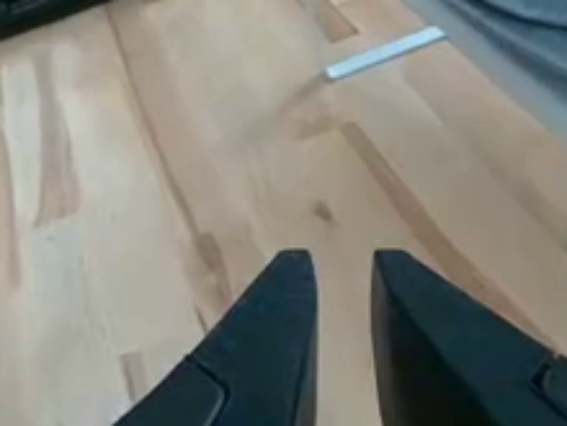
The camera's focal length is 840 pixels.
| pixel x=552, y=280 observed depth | 40.4 cm |
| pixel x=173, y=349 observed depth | 42.4 cm |
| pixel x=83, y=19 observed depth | 73.2 cm |
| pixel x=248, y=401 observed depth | 6.9 cm |
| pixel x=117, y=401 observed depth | 40.9 cm |
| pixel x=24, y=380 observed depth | 43.2 cm |
